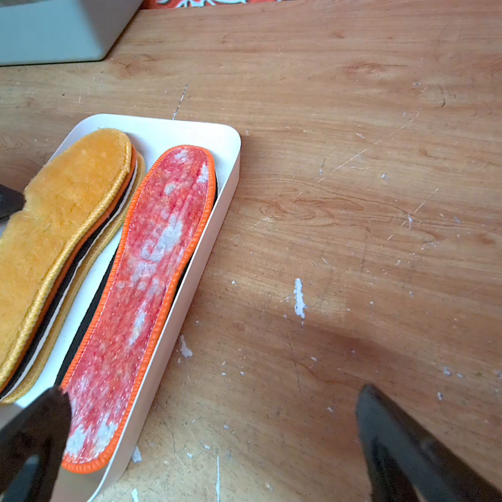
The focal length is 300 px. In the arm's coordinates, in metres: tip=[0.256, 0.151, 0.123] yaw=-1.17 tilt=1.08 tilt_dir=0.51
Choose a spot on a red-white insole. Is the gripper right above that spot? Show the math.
Red-white insole: at (149, 287)
Going straight down, the gripper lands at: (248, 426)
Offset right in the picture ≈ -0.063 m
Offset up in the picture ≈ 0.080 m
Picture right, in the arm's axes = (cos(yaw), sin(yaw)) = (cos(-1.17), sin(-1.17)) = (0.390, -0.921)
Picture up, in the arm's axes = (-sin(yaw), cos(yaw)) = (0.921, 0.390)
Move = offset right × picture right + offset up × picture up = -0.063 × (0.390, -0.921) + 0.080 × (0.921, 0.390) = (0.049, 0.089) m
Target = tip + move = (0.256, 0.151) + (0.049, 0.089) = (0.305, 0.240) m
Length of the move = √(0.049² + 0.089²) = 0.102 m
Lined up (within 0.02 m)? 0.102 ≥ 0.02, so no
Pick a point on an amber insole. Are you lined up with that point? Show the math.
Amber insole: at (34, 268)
Going straight down, the gripper lands at: (248, 426)
Offset right in the picture ≈ -0.161 m
Offset up in the picture ≈ 0.100 m
Picture right, in the arm's axes = (cos(yaw), sin(yaw)) = (cos(-1.17), sin(-1.17)) = (0.390, -0.921)
Picture up, in the arm's axes = (-sin(yaw), cos(yaw)) = (0.921, 0.390)
Move = offset right × picture right + offset up × picture up = -0.161 × (0.390, -0.921) + 0.100 × (0.921, 0.390) = (0.029, 0.187) m
Target = tip + move = (0.256, 0.151) + (0.029, 0.187) = (0.285, 0.338) m
Length of the move = √(0.029² + 0.187²) = 0.189 m
Lined up (within 0.02 m)? 0.189 ≥ 0.02, so no
